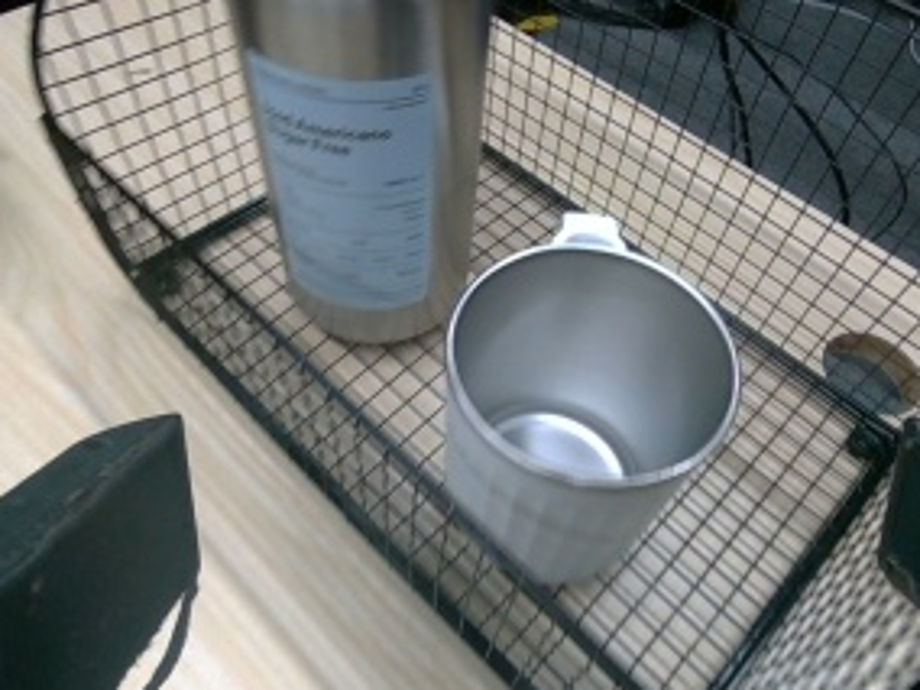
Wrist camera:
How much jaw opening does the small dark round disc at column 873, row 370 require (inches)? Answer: 2.0 inches
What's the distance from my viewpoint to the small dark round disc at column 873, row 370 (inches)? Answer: 13.9 inches
